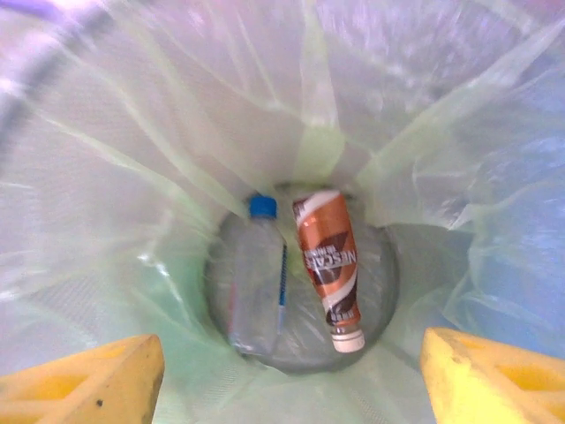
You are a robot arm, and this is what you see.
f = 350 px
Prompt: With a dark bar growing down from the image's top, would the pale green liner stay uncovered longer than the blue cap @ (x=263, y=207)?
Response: no

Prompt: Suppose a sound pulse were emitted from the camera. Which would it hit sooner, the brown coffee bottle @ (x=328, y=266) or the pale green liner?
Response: the pale green liner

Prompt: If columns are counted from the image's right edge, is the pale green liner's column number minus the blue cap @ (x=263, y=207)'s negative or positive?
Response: positive

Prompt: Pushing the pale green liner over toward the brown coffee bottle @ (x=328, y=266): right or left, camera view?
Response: right

